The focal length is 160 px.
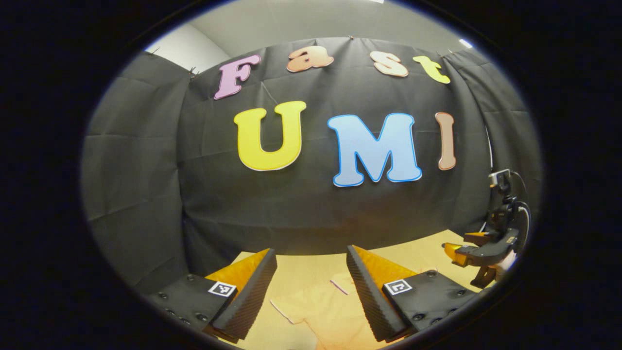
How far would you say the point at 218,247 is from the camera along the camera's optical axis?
419 mm

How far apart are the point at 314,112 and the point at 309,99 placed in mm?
48

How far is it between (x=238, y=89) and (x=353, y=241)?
66.3 cm

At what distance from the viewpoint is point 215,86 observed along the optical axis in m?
0.422

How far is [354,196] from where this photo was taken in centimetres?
38.7

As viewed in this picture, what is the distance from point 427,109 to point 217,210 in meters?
0.777

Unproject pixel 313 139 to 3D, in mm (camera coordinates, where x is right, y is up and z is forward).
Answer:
(7, 115, 394)

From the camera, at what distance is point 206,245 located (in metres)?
0.423

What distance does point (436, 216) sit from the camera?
391 millimetres

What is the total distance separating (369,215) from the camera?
385 millimetres

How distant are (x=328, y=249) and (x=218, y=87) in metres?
0.744

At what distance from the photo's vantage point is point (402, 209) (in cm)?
38.1

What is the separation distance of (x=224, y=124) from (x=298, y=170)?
302mm

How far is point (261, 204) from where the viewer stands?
0.405 meters

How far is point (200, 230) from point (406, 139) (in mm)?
747

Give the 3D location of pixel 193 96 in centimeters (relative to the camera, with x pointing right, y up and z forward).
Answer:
(-50.7, 39.7, 43.3)

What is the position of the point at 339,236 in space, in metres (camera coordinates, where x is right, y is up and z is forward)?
(0.080, -0.180, 0.390)

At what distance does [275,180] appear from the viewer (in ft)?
1.322
